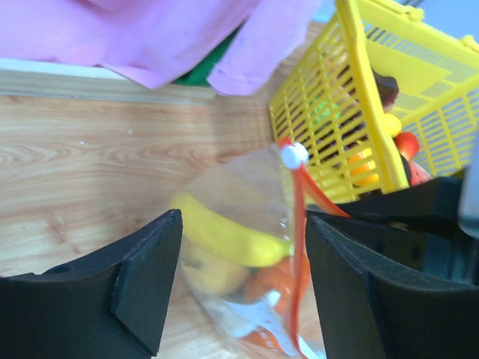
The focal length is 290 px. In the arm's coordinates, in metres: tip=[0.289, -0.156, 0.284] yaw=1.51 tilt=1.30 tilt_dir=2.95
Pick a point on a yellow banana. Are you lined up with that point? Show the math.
Yellow banana: pixel (248, 247)
Going straight down, the gripper lands at: (147, 267)
Offset right in the picture ≈ 0.060 m
Offset up in the picture ≈ 0.008 m
Picture right, in the arm's axes = (cos(yaw), sin(yaw)) = (cos(1.51), sin(1.51)) = (0.061, 0.998)
Picture up, in the arm's axes = (-sin(yaw), cos(yaw)) = (-0.998, 0.061)
Move = offset right * picture right + offset up * picture up = 0.060 * (0.061, 0.998) + 0.008 * (-0.998, 0.061) = (-0.004, 0.060) m
Goal = tip + move = (0.289, -0.156) + (-0.004, 0.060) = (0.285, -0.096) m
Distance to move = sqrt((-0.004)^2 + 0.060^2) = 0.060 m
Lined up (within 0.02 m)? 0.060 >= 0.02, so no
